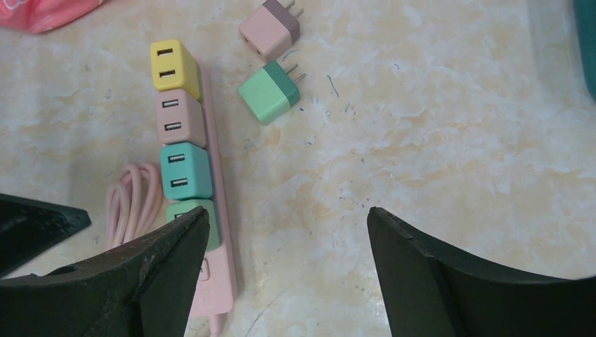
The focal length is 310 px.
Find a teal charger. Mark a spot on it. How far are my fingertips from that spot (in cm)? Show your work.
Where the fingertips would meet: pixel (290, 212), depth ≈ 14.9 cm
Teal charger: pixel (187, 180), depth ≈ 21.8 cm
Ahead = object depth - fingertip depth = 21.8 - 14.9 = 6.9 cm
Right of the fingertips ≈ -7.6 cm
Down from the fingertips ≈ -1.3 cm
Total distance = sqrt(ahead^2 + right^2 + down^2) = sqrt(6.9^2 + (-7.6)^2 + (-1.3)^2) = 10.3 cm
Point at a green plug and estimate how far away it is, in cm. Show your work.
Pixel: (270, 93)
Edge pixels: (260, 68), (290, 107)
Span in the image = sqrt((290 - 260)^2 + (107 - 68)^2) = 49 px
True span ≈ 4.4 cm
Depth = focal length * true span / span in the image = 310 * 4.4 / 49 = 27.8 cm
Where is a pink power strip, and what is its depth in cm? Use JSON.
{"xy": [216, 293], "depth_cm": 25.2}
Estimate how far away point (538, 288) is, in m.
0.047
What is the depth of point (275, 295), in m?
0.277
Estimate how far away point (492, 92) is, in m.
0.292
